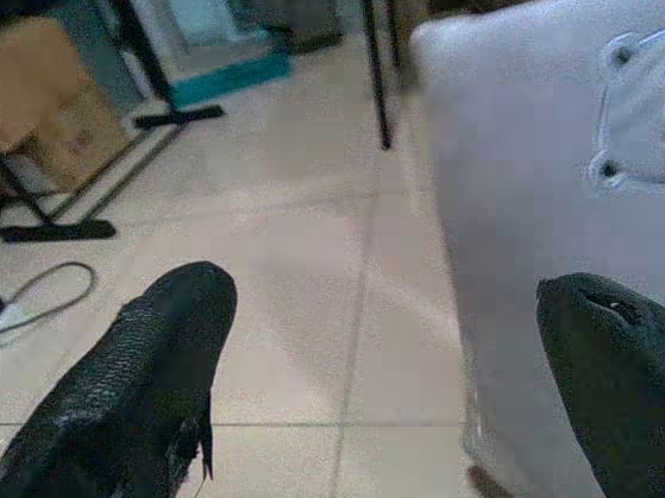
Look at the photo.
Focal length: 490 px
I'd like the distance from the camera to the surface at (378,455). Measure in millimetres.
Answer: Roughly 613 mm from the viewpoint.
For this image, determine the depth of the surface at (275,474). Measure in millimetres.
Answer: Looks like 630 mm.
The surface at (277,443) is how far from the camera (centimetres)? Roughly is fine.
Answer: It's 66 cm away.
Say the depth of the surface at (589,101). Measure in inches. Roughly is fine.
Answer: Somewhere near 10 in.
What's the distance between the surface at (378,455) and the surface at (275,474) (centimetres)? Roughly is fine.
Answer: Best guess: 14 cm.
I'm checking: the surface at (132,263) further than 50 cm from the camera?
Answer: Yes.
